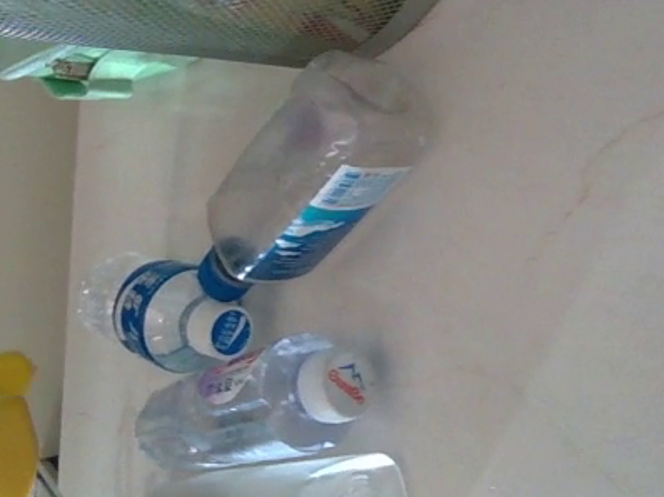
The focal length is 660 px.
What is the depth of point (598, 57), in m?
0.231
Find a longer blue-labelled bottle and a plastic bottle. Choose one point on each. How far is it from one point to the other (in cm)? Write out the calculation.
Longer blue-labelled bottle: at (346, 135), depth: about 26.3 cm
Plastic bottle: at (145, 304), depth: about 37.1 cm
Offset across the image: about 14.3 cm
Depth offset = 37.1 - 26.3 = 10.8 cm
Distance = sqrt(offset across the image^2 + depth offset^2) = sqrt(14.3^2 + 10.8^2) = 17.9 cm
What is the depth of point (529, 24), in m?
0.253
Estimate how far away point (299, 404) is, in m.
0.287
